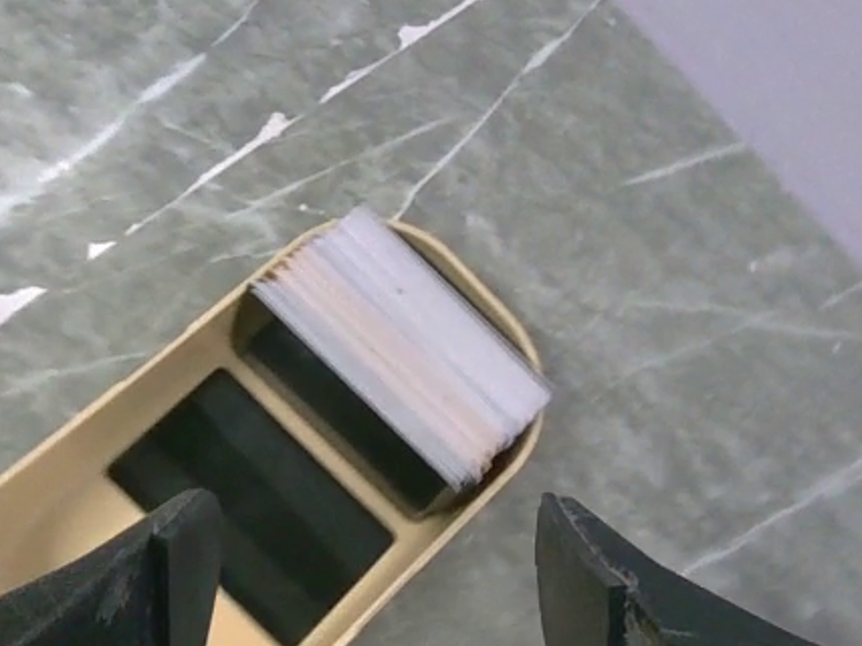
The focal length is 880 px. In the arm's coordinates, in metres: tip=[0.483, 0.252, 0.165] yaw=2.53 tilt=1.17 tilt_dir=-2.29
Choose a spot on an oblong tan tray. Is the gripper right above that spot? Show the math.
Oblong tan tray: at (51, 509)
Spot straight below the gripper: (280, 586)
Error right in the image: about -0.074 m
Error up in the image: about 0.023 m
Image right, in the arm's axes = (cos(yaw), sin(yaw)) = (cos(2.53), sin(2.53)) = (-0.819, 0.574)
Image up, in the arm's axes = (-sin(yaw), cos(yaw)) = (-0.574, -0.819)
Move = error right * image right + error up * image up = -0.074 * (-0.819, 0.574) + 0.023 * (-0.574, -0.819) = (0.047, -0.061) m
Target = tip + move = (0.483, 0.252) + (0.047, -0.061) = (0.530, 0.191) m
Length of the move = sqrt(0.047^2 + (-0.061)^2) = 0.077 m
Lined up (within 0.02 m)? 0.077 >= 0.02, so no
